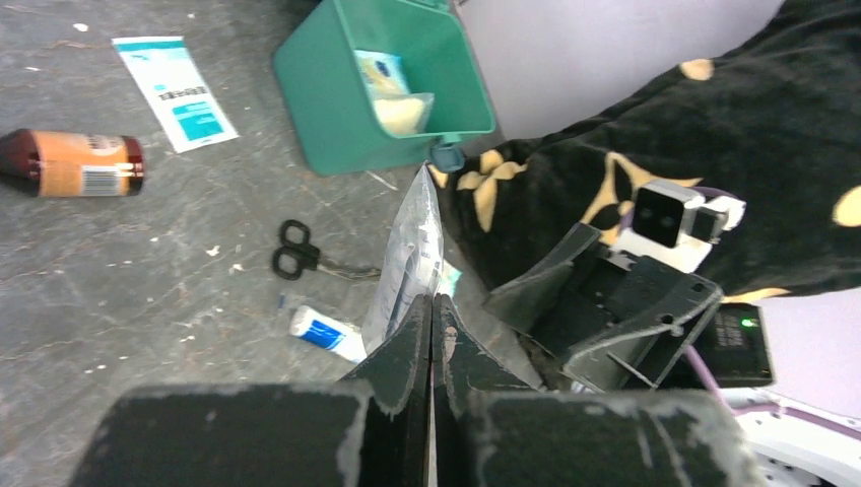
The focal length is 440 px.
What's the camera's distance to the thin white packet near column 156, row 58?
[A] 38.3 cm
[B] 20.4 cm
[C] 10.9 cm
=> A
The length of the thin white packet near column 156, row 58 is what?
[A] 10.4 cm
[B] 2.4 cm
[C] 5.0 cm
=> A
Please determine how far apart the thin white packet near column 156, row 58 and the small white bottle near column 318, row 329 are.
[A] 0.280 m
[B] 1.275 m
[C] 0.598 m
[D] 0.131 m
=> A
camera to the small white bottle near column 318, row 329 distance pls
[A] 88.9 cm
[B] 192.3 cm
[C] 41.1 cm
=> C
